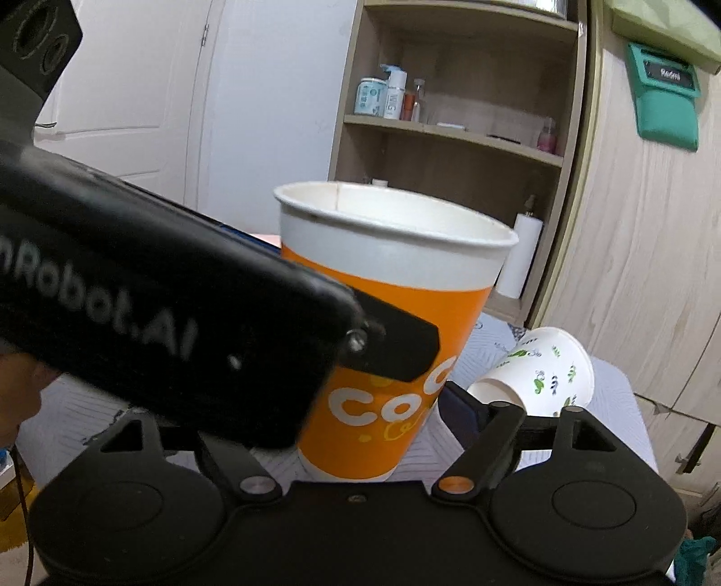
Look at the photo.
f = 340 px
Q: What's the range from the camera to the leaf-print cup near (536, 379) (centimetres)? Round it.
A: About 18 cm
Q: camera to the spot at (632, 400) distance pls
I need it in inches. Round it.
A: About 10 in
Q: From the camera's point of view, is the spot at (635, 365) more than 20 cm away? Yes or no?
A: Yes
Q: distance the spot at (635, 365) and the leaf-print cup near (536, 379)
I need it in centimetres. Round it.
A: About 53 cm
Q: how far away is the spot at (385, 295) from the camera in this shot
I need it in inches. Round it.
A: About 4 in
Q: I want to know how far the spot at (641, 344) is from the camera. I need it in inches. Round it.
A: About 18 in
